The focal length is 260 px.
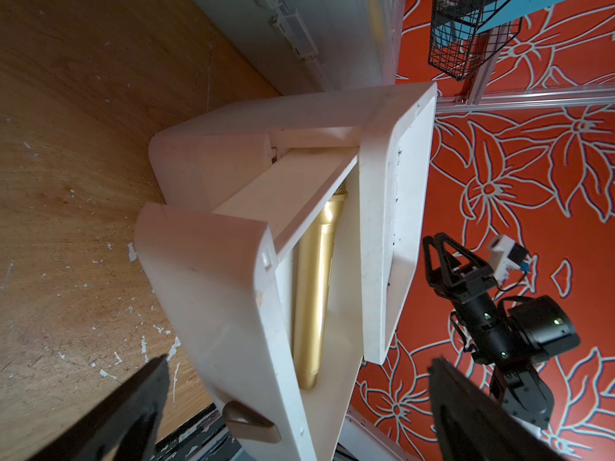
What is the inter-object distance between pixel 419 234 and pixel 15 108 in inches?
18.07

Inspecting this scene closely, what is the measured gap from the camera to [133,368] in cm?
28.5

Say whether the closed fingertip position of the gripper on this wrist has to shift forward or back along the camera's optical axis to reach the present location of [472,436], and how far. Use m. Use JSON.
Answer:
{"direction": "back", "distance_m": 0.021}

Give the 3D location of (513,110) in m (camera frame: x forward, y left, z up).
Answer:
(0.749, -0.580, 0.317)

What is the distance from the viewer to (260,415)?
153mm

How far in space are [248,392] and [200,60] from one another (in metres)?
0.356

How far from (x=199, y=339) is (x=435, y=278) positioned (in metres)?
0.456

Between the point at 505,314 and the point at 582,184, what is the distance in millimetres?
501

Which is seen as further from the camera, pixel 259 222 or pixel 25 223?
pixel 25 223

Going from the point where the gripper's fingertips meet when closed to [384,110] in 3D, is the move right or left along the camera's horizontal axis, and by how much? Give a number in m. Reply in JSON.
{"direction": "right", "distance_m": 0.069}

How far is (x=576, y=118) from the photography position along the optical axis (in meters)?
0.695

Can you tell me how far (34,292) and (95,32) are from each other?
0.215 meters

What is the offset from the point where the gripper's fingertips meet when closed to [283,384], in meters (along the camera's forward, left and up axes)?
(0.031, 0.007, -0.022)

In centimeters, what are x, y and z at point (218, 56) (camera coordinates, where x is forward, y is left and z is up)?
(34.8, 12.5, 22.8)

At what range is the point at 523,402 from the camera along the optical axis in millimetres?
408

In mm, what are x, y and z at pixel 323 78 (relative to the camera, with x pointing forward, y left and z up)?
(404, -25, 225)

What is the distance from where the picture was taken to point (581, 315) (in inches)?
25.83

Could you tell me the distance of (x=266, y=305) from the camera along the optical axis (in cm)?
10.5

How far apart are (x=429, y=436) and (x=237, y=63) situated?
974 mm

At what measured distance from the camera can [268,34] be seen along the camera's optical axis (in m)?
0.320

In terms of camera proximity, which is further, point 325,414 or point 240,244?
point 325,414

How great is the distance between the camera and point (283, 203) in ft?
0.480

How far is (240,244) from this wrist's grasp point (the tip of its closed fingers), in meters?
0.048

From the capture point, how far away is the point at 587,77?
2.104 ft

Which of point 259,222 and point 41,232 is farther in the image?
point 41,232

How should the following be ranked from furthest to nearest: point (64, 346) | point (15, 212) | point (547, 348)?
1. point (547, 348)
2. point (64, 346)
3. point (15, 212)

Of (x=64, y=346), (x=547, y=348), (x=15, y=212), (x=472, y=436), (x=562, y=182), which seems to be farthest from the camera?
(x=562, y=182)
